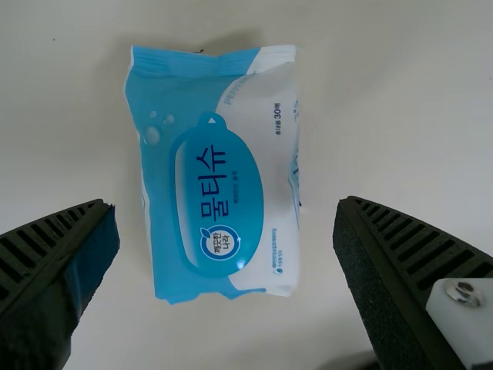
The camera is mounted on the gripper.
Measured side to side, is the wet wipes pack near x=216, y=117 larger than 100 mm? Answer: no
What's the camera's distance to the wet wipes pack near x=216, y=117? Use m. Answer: That's 0.127 m.
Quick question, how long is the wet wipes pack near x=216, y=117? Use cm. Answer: Best guess, 11.8 cm.
